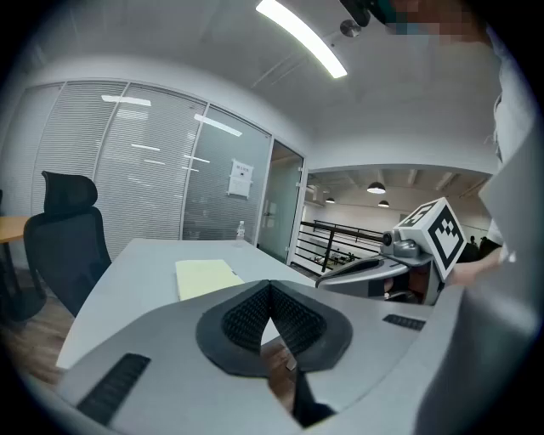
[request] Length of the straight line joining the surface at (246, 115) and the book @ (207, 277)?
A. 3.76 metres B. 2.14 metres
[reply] B.
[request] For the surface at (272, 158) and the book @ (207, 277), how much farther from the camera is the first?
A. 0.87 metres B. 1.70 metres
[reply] B.
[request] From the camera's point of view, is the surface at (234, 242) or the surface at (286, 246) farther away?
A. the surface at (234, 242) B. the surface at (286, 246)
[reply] B.
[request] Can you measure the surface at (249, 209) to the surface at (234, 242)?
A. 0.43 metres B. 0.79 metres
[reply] B.
